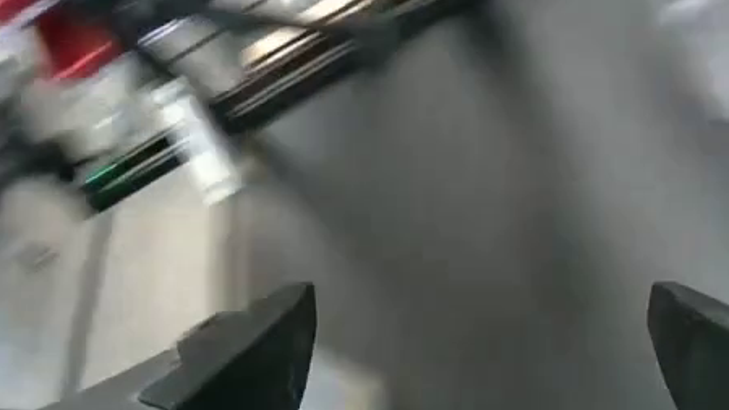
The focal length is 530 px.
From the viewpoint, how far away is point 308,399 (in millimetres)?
353

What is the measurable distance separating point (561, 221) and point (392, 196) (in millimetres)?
175

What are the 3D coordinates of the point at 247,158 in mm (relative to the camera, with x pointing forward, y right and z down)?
(701, -148, -60)

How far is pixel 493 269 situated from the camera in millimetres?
423

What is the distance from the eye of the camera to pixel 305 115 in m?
0.681

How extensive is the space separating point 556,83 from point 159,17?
1.398ft

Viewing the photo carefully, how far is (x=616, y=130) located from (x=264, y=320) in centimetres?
41.5

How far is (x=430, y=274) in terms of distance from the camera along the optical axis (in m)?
0.454

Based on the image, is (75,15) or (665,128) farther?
(75,15)

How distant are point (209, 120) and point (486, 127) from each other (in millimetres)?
386

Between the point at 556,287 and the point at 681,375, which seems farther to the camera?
the point at 556,287

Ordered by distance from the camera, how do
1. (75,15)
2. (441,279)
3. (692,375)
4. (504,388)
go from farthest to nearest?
(75,15)
(441,279)
(504,388)
(692,375)

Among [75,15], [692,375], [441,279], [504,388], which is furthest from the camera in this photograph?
[75,15]

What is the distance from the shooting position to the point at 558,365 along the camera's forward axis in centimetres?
35.5

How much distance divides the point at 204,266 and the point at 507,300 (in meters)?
0.375

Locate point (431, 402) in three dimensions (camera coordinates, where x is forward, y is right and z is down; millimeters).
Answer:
(394, 52, 151)

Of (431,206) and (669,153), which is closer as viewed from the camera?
(669,153)

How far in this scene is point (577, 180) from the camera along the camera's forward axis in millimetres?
420

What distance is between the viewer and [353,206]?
0.549 metres

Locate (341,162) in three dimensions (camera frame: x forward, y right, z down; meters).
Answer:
(0.597, -0.024, -0.047)

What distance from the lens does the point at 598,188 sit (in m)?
0.406

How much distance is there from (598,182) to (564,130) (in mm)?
66

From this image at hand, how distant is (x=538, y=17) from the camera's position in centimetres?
54.3
